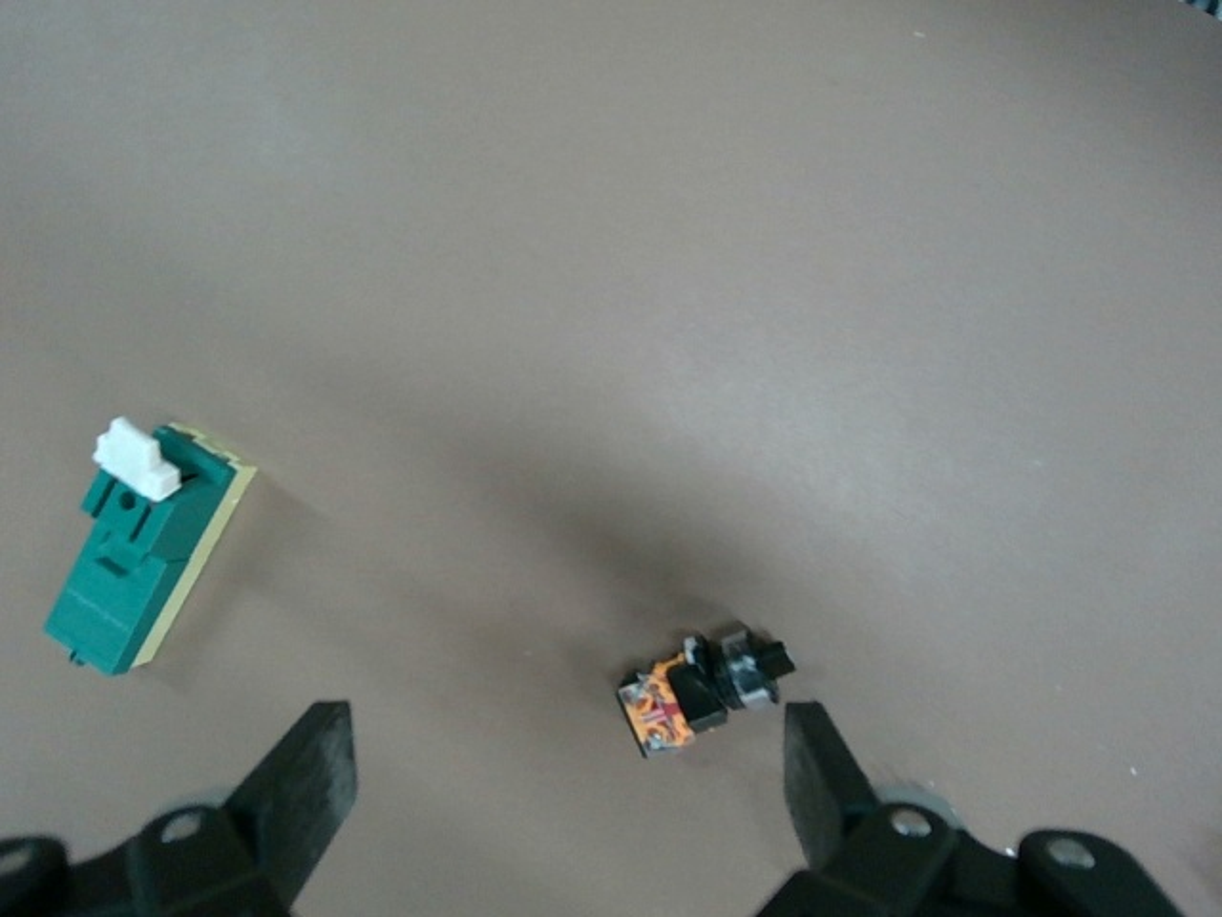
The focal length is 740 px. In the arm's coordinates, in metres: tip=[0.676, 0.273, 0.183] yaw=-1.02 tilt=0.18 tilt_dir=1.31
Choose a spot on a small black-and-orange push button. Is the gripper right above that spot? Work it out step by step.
Small black-and-orange push button: at (695, 692)
Going straight down, the gripper lands at: (640, 593)
Error right in the picture ≈ 0.025 m
Error up in the picture ≈ -0.039 m
Picture right, in the arm's axes = (cos(yaw), sin(yaw)) = (cos(-1.02), sin(-1.02)) = (0.523, -0.852)
Picture up, in the arm's axes = (-sin(yaw), cos(yaw)) = (0.852, 0.523)
Move = error right × picture right + error up × picture up = 0.025 × (0.523, -0.852) + (-0.039) × (0.852, 0.523) = (-0.020, -0.042) m
New position = tip + move = (0.676, 0.273) + (-0.020, -0.042) = (0.656, 0.231) m
Distance to move = √((-0.020)² + (-0.042)²) = 0.047 m
Lined up (within 0.02 m)? 0.047 ≥ 0.02, so no
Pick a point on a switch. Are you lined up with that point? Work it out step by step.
Switch: at (144, 543)
Going straight down, the gripper lands at: (640, 593)
Error right in the picture ≈ -0.223 m
Error up in the picture ≈ 0.028 m
Picture right, in the arm's axes = (cos(yaw), sin(yaw)) = (cos(-1.02), sin(-1.02)) = (0.523, -0.852)
Picture up, in the arm's axes = (-sin(yaw), cos(yaw)) = (0.852, 0.523)
Move = error right × picture right + error up × picture up = -0.223 × (0.523, -0.852) + 0.028 × (0.852, 0.523) = (-0.093, 0.205) m
New position = tip + move = (0.676, 0.273) + (-0.093, 0.205) = (0.583, 0.478) m
Distance to move = √((-0.093)² + 0.205²) = 0.225 m
Lined up (within 0.02 m)? 0.225 ≥ 0.02, so no
